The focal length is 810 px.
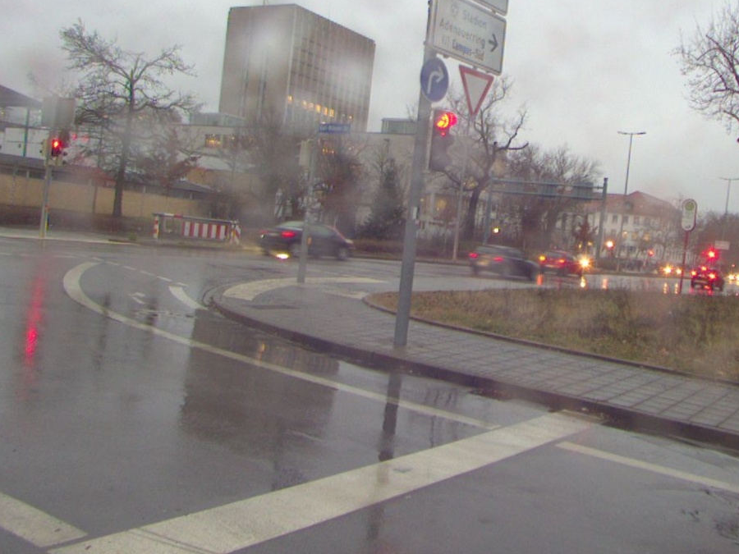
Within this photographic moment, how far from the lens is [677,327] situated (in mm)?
13036

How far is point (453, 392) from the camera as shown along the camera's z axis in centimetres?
897

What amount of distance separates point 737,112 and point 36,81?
4258 cm

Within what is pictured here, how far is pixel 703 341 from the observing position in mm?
12769

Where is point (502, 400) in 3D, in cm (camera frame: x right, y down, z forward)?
(147, 129, 876)

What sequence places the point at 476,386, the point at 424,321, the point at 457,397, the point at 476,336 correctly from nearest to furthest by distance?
the point at 457,397 → the point at 476,386 → the point at 476,336 → the point at 424,321

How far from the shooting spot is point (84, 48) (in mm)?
52428

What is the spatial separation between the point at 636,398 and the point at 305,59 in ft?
19.8

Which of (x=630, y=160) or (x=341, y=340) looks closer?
(x=341, y=340)

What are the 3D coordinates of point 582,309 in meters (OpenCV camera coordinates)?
(4.60, 0.65, 17.10)

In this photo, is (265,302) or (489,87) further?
(265,302)

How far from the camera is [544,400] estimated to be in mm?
8906

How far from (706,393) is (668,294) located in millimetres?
12555

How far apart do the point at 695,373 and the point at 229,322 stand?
6933 mm

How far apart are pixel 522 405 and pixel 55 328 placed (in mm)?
5606

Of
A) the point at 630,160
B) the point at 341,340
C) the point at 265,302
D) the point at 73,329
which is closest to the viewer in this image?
the point at 73,329

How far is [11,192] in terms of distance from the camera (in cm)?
5955

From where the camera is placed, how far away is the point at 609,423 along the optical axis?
8.34m

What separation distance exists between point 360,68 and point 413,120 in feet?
3.27

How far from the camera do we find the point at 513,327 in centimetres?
1358

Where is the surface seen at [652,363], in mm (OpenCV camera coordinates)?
(4011, 1188, 11202)

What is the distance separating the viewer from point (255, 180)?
80109mm

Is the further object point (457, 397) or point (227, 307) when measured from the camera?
point (227, 307)
